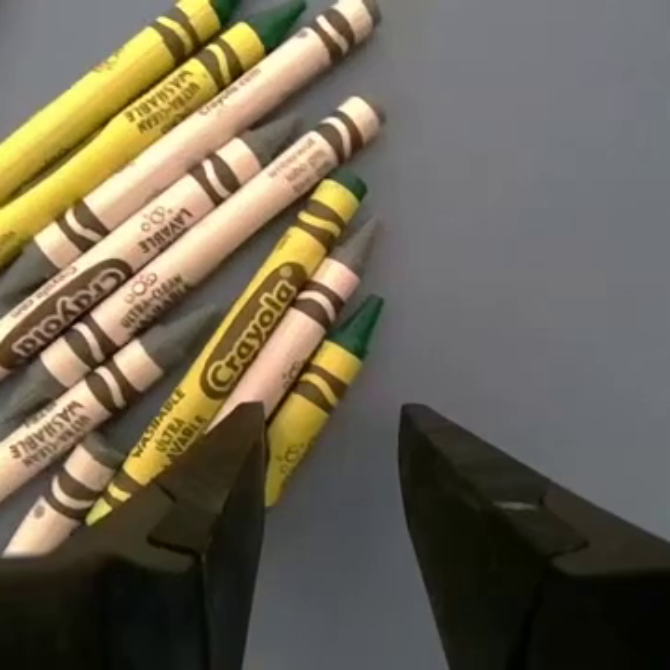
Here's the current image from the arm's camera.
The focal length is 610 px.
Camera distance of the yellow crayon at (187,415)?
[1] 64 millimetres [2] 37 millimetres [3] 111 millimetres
[3]
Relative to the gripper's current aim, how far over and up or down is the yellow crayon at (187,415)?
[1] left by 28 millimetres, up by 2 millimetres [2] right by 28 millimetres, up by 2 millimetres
[1]
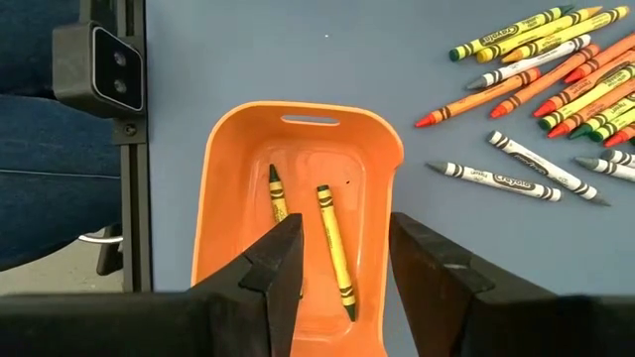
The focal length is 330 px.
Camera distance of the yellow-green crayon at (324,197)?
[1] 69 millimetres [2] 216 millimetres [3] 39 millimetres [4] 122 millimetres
[2]
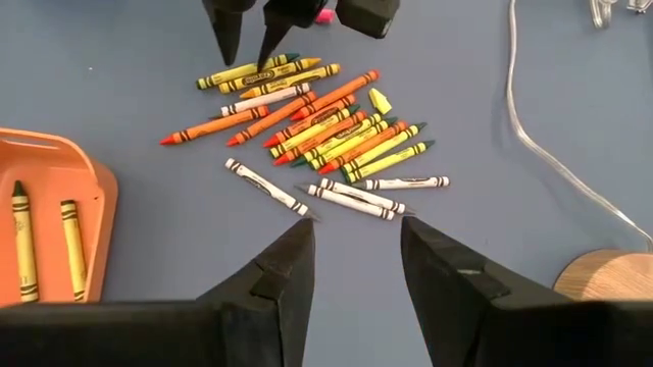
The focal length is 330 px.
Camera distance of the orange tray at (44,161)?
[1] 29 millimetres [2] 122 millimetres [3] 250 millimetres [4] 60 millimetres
[3]
